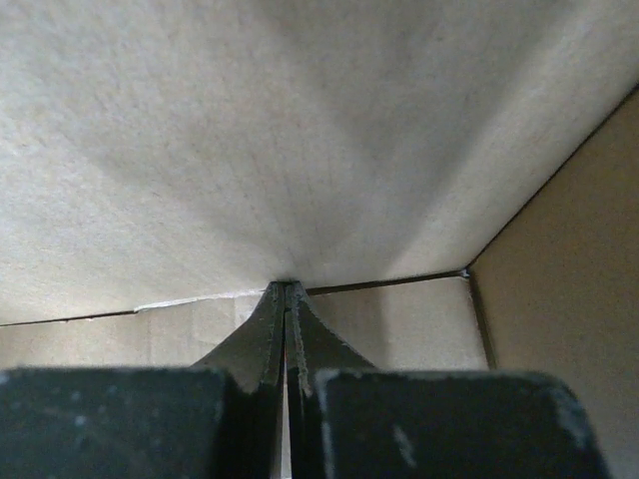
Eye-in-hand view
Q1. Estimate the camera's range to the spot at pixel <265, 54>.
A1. Approximately 5.4 centimetres

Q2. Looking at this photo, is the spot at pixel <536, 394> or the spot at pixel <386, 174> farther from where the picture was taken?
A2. The spot at pixel <386, 174>

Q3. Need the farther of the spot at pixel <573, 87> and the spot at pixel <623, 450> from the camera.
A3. The spot at pixel <623, 450>

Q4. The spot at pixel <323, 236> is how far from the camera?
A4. Approximately 11.1 centimetres

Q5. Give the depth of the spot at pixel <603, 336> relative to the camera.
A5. Approximately 9.6 centimetres

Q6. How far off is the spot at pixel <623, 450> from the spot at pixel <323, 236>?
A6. Approximately 7.9 centimetres

